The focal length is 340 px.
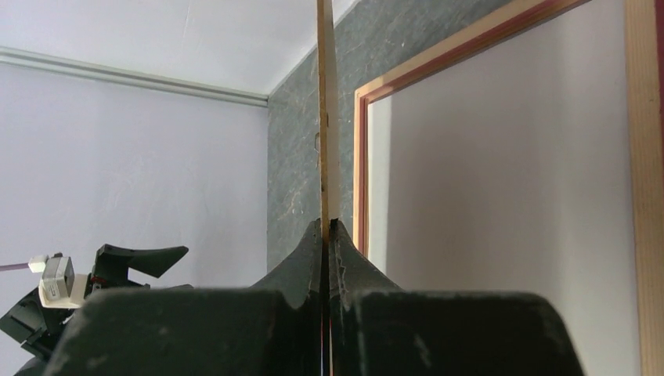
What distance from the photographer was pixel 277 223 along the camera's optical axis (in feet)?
2.688

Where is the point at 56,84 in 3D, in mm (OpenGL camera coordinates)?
(-634, 243, -777)

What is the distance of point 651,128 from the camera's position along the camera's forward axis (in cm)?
21.4

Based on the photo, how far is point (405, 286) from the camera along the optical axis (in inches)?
16.17

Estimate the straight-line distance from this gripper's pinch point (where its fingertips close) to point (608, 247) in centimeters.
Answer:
21.0

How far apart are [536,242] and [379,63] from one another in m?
0.318

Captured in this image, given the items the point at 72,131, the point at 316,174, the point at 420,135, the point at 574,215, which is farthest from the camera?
the point at 72,131

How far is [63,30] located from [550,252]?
0.899 meters

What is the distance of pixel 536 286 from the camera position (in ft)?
0.893

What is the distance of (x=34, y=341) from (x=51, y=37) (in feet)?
1.979

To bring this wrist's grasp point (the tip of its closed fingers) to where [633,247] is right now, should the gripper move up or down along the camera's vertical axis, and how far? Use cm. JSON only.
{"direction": "down", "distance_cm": 2.1}

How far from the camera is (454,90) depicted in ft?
1.170

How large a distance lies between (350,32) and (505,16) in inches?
11.90

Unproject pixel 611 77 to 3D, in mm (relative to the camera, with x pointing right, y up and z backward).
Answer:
(196, 78, -234)

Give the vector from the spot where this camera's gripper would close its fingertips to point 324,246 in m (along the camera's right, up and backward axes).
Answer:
(0.000, -0.002, 0.039)

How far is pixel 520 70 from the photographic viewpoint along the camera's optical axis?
294 millimetres

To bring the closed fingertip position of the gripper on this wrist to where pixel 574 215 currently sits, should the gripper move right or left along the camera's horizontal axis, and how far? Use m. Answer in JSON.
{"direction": "right", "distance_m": 0.184}

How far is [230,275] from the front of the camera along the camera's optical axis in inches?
36.12

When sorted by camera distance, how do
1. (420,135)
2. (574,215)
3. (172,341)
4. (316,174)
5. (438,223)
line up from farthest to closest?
(316,174)
(420,135)
(438,223)
(574,215)
(172,341)

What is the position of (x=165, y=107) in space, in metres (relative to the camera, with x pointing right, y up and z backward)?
(-0.432, 0.214, -0.883)

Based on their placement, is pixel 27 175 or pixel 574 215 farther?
pixel 27 175

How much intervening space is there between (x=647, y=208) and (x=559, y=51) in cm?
13.3

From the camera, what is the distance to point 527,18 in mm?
287

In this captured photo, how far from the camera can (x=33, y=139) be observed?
0.746 metres

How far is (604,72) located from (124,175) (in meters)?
0.912

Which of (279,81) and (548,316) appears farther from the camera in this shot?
(279,81)

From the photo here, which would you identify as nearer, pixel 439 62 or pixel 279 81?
pixel 439 62
